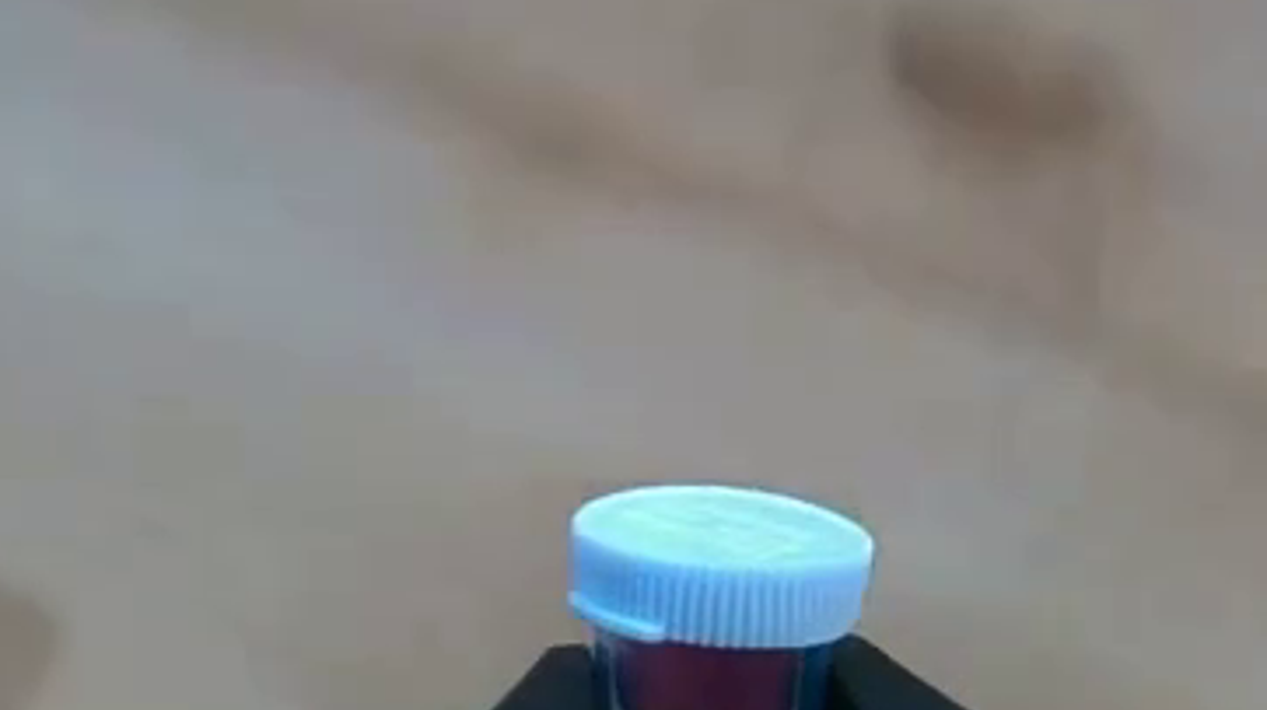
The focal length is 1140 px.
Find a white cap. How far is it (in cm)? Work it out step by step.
Position in the image: (726, 564)
Edges: (572, 568), (869, 568)
Span in pixels = 869 − 572 = 297 px
True span ≈ 2.5 cm
Distance = focal length × true span / span in pixels = 1140 × 2.5 / 297 = 9.6 cm
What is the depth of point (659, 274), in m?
0.155
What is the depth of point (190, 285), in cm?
15.7
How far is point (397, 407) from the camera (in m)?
0.156
